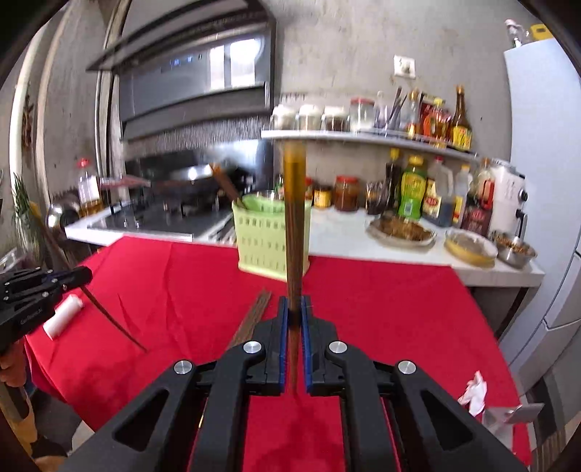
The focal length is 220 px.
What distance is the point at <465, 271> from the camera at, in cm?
45.9
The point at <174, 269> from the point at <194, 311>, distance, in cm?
15.9
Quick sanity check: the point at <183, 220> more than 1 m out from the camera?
No
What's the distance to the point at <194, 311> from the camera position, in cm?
34.0
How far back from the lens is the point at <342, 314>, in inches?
13.4
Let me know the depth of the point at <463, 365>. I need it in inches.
8.6
